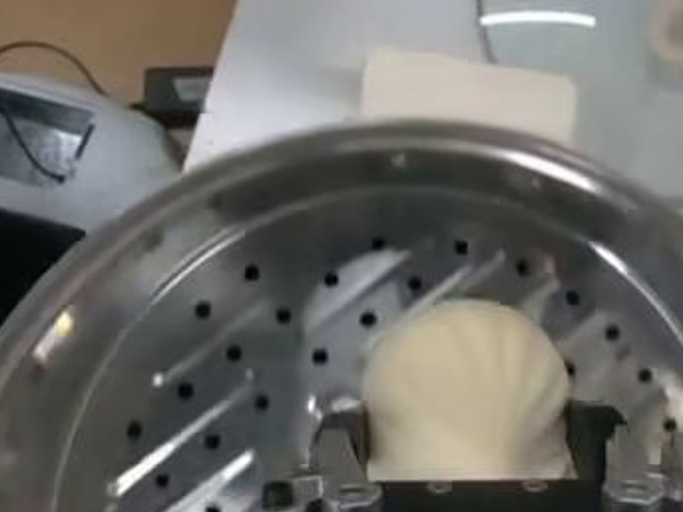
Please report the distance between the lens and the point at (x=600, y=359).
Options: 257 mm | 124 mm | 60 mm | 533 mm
257 mm

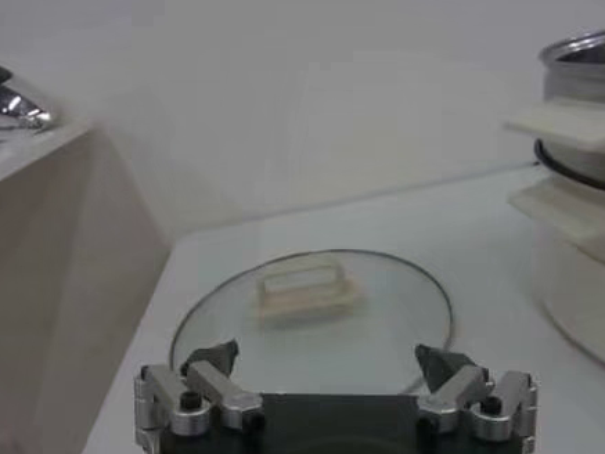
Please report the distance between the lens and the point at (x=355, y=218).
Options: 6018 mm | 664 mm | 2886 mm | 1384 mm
664 mm

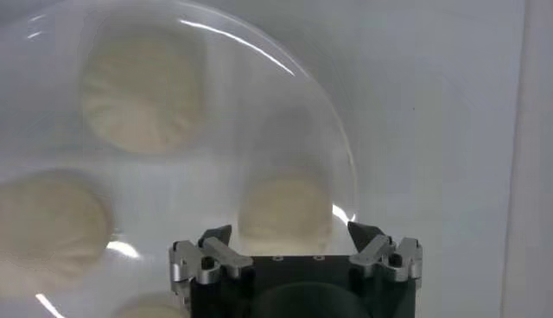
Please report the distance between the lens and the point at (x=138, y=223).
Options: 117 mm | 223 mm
223 mm

